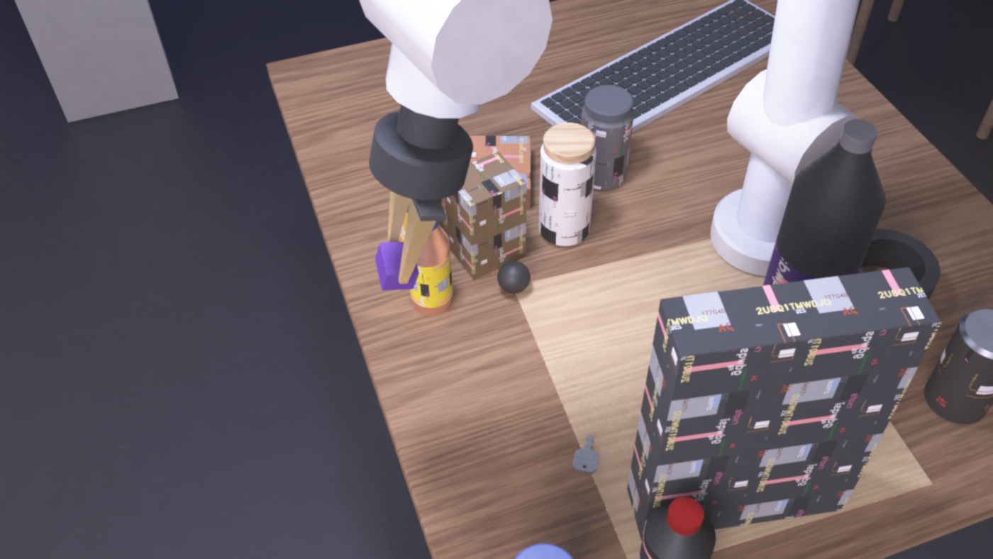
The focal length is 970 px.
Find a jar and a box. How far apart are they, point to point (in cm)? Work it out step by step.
Jar: pixel (566, 184), depth ≈ 113.7 cm
Box: pixel (774, 394), depth ≈ 79.1 cm
Gap in the image plane ≈ 25.0 cm
Depth gap = 113.7 − 79.1 = 34.6 cm
Total distance = √(gap in the image plane² + depth gap²) = √(25.0² + 34.6²) = 42.7 cm
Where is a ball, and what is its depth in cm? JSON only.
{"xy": [513, 277], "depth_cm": 114.2}
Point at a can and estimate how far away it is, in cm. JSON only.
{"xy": [964, 372], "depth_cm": 98.5}
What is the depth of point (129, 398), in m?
2.011
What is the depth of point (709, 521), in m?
0.871
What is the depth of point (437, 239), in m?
1.073
